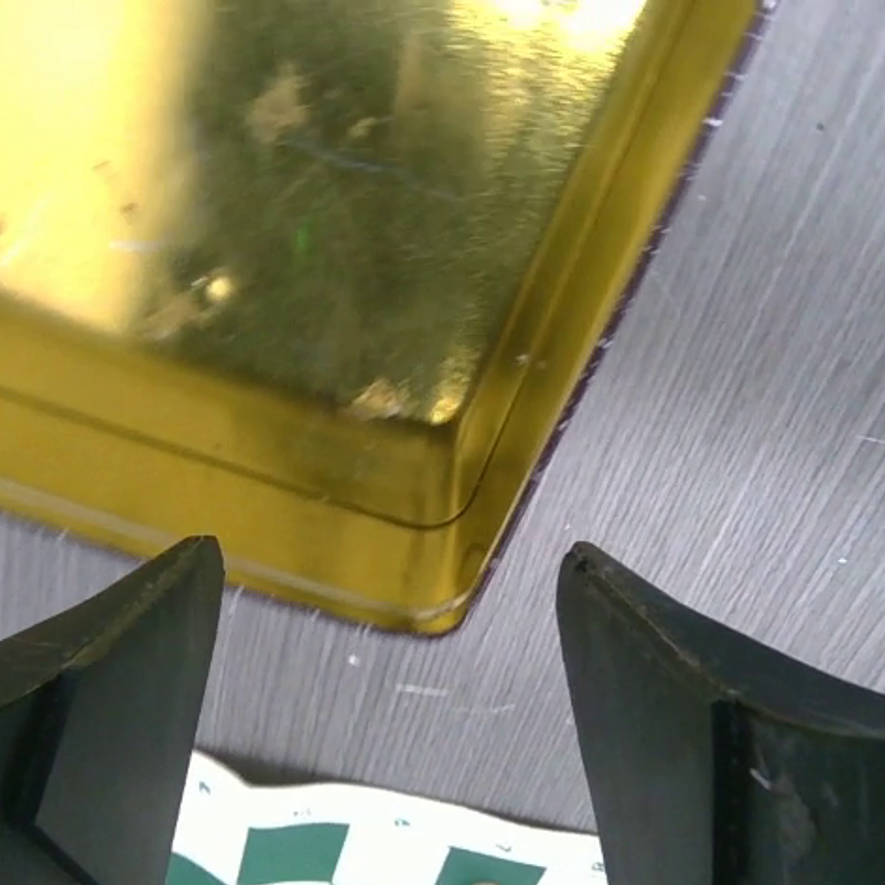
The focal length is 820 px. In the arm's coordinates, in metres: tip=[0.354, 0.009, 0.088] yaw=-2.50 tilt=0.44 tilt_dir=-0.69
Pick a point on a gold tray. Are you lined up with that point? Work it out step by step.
Gold tray: at (267, 220)
Spot straight below the gripper: (417, 411)
Error right in the image ≈ -0.036 m
Error up in the image ≈ 0.049 m
Image right, in the arm's axes = (cos(yaw), sin(yaw)) = (cos(-2.50), sin(-2.50)) = (-0.801, -0.598)
Image up, in the arm's axes = (-sin(yaw), cos(yaw)) = (0.598, -0.801)
Move = error right × image right + error up × image up = -0.036 × (-0.801, -0.598) + 0.049 × (0.598, -0.801) = (0.058, -0.018) m
New position = tip + move = (0.354, 0.009) + (0.058, -0.018) = (0.412, -0.009) m
Length of the move = √(0.058² + (-0.018)²) = 0.061 m
Lined up (within 0.02 m)? 0.061 ≥ 0.02, so no
